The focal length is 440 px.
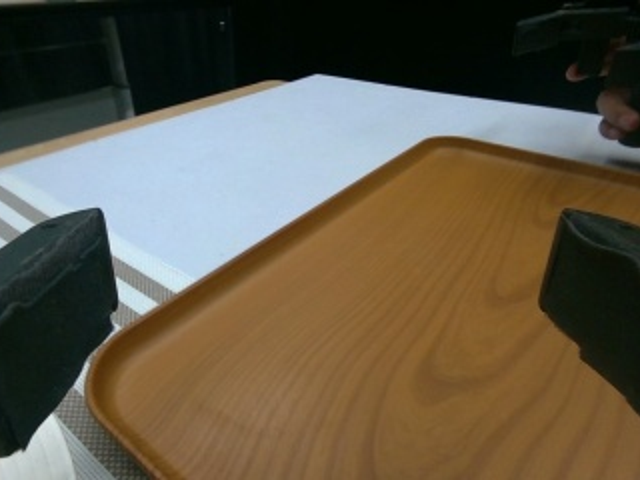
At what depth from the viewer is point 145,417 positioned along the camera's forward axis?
6.43 inches

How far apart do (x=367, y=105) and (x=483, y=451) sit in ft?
1.593

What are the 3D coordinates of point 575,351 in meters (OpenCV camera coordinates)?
(0.117, 0.051, 0.205)

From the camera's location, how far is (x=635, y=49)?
0.268 metres

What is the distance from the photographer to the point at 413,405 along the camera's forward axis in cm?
17.6

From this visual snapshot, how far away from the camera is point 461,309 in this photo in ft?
0.742

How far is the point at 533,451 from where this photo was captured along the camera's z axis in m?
0.161

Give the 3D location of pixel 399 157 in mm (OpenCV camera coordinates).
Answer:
(67, -71, 374)

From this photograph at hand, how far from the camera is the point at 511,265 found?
0.261 metres

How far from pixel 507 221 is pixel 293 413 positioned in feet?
0.694

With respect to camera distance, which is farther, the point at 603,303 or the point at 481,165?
the point at 481,165

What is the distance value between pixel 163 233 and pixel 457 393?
0.669 feet

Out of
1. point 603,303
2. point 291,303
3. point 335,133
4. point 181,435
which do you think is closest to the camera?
point 603,303

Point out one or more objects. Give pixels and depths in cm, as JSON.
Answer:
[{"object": "tray", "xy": [395, 321], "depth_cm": 21.7}]

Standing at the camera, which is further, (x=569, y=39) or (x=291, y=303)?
(x=569, y=39)

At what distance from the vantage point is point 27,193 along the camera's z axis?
0.330 meters

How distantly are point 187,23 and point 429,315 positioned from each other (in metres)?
2.089

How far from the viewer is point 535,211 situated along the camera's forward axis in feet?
1.050
